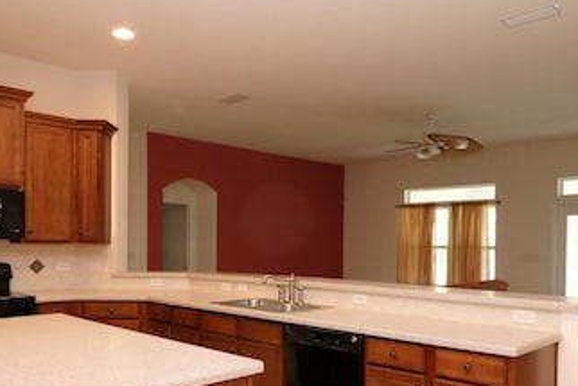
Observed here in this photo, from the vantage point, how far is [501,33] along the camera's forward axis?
409cm

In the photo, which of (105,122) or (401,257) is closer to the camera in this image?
(105,122)

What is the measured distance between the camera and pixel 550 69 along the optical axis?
485cm

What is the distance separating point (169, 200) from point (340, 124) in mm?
2876

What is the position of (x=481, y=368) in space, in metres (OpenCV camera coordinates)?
(0.87, 0.80, 2.47)

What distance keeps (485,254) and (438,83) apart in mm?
4063

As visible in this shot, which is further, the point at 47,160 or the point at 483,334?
the point at 47,160

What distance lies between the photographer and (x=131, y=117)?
22.7 ft

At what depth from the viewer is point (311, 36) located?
13.9 feet

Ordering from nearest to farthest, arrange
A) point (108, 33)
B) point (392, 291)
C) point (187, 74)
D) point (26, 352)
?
point (26, 352) < point (392, 291) < point (108, 33) < point (187, 74)

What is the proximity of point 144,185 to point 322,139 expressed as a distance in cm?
257

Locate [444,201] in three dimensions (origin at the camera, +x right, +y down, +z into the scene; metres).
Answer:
(2.52, 0.17, 9.09)

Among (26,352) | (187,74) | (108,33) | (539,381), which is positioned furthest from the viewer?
(187,74)

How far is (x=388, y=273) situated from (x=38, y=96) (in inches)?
261

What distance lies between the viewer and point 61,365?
1.87m

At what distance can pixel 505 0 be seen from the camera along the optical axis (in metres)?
3.57

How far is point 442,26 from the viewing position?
3.98 meters

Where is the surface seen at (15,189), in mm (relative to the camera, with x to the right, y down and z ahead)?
(-2164, -20, 4379)

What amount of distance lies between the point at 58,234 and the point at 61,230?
43mm

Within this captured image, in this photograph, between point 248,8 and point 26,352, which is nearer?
point 26,352

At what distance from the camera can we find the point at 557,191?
7922 millimetres

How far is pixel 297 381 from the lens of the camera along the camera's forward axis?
10.6 ft

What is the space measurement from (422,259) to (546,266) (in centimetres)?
195
